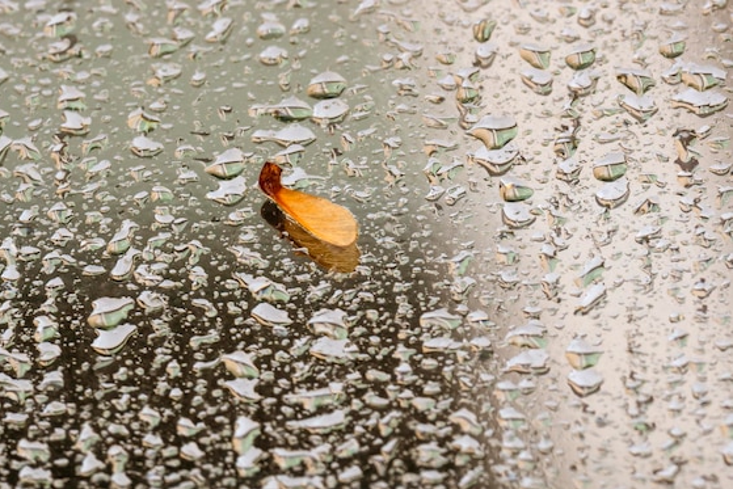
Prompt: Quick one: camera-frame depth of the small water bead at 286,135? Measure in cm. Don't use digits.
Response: Forty centimetres

